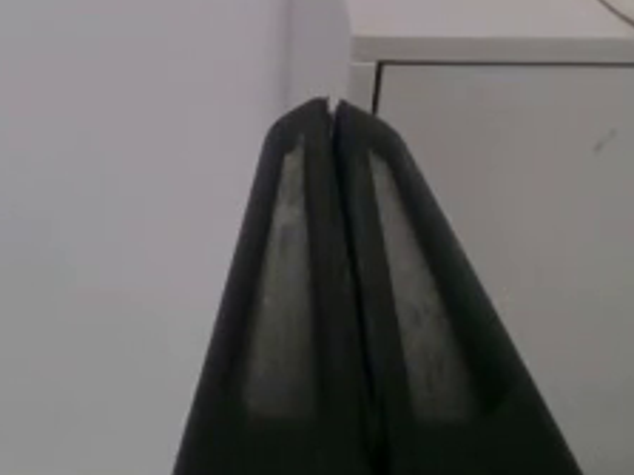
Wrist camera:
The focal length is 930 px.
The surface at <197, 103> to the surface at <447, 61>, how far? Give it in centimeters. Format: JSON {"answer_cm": 32.0}
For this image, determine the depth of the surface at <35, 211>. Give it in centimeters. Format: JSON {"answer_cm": 60.8}
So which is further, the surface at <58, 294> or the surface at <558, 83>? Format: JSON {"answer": "surface at <58, 294>"}
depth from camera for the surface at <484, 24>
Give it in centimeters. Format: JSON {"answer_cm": 26.6}
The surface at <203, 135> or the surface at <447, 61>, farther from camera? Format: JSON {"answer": "surface at <203, 135>"}
